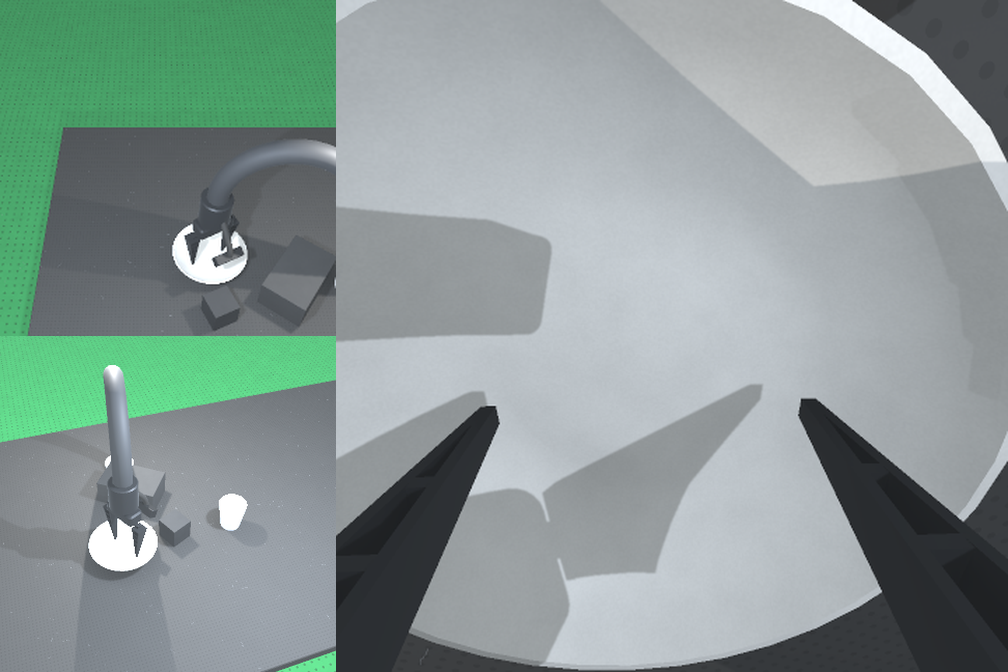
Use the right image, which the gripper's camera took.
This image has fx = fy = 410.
So how far away from us is the spot at <999, 531> in this picture?
6.8 inches
need distance the spot at <875, 608> to the bowl located at <610, 303>
7.8 inches
Please report the distance between the lens and the bowl located at <610, 303>.
4.3 inches
I'd like the distance from the camera to the spot at <875, 608>.
7.7 inches
the spot at <1000, 83> further than 9 inches from cam
No
Estimate the camera's range to the spot at <584, 479>.
5.5 inches
From the camera's point of view, is the spot at <736, 243> or the spot at <570, 536> farther away?
The spot at <570, 536>
